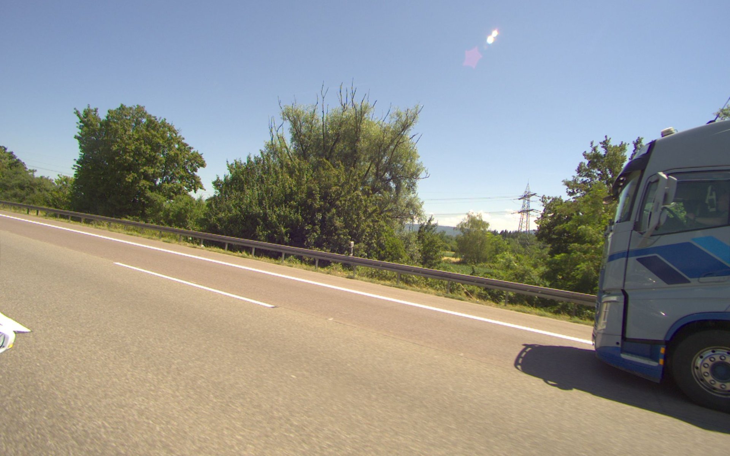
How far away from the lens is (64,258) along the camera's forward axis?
997 centimetres

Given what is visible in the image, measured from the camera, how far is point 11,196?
137 feet

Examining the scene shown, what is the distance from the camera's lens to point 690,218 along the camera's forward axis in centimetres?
494

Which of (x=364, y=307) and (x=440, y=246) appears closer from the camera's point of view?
(x=364, y=307)

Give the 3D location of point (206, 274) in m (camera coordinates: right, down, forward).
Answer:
(-4.53, 0.98, 10.60)

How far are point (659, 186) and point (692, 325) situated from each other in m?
2.63

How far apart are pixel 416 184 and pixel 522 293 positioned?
15.5 m

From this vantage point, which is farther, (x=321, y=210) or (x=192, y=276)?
(x=321, y=210)

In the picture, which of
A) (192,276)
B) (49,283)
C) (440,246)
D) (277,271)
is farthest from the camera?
(440,246)

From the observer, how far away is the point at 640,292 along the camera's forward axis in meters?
6.21

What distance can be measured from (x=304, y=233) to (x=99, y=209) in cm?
2217

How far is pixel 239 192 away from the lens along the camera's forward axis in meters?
21.9

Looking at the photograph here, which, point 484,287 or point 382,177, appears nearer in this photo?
point 484,287

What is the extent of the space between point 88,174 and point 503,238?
35661 mm

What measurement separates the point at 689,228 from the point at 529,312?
262 inches

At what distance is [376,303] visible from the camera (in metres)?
9.38

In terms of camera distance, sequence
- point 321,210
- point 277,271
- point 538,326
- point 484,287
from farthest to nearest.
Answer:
point 321,210 → point 277,271 → point 484,287 → point 538,326

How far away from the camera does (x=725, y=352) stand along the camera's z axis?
4643mm

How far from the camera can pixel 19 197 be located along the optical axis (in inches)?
1664

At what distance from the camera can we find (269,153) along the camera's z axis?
2505 centimetres

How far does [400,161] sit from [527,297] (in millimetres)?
14762

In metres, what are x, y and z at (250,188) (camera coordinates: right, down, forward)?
(-6.88, -2.83, 22.28)

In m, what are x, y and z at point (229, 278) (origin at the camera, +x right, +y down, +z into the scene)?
(-3.82, 1.08, 10.42)
